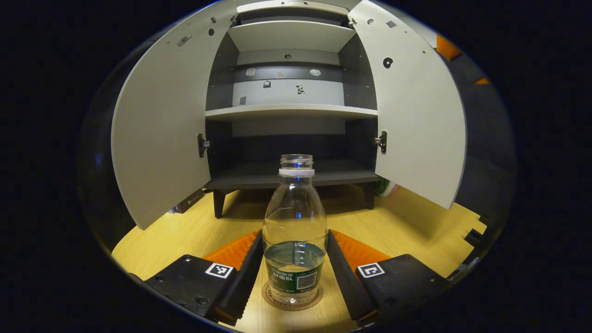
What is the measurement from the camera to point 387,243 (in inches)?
10.23

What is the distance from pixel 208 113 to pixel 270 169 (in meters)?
0.263

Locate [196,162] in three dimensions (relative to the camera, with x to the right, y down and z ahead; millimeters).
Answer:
(-216, -17, 272)

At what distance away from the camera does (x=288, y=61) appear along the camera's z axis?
0.515 m

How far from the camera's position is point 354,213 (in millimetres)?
404

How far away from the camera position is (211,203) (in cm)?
46.7

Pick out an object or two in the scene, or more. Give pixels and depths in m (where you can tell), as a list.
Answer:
- round coaster (293, 306)
- cabinet (288, 111)
- wooden counter (185, 231): 0.289 m

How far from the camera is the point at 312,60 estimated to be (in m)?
0.523

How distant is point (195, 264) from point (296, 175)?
10.4cm

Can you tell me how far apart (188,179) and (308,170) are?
0.846ft

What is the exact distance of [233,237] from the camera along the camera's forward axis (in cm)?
30.3

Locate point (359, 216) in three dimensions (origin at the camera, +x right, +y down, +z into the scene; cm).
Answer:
(19.3, 16.1, 39.0)

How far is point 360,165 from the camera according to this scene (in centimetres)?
47.6

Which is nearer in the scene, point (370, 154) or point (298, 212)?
point (298, 212)

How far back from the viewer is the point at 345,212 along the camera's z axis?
1.359ft

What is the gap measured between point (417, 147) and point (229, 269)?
347mm

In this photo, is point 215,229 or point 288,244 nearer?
point 288,244

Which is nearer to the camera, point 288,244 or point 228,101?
point 288,244
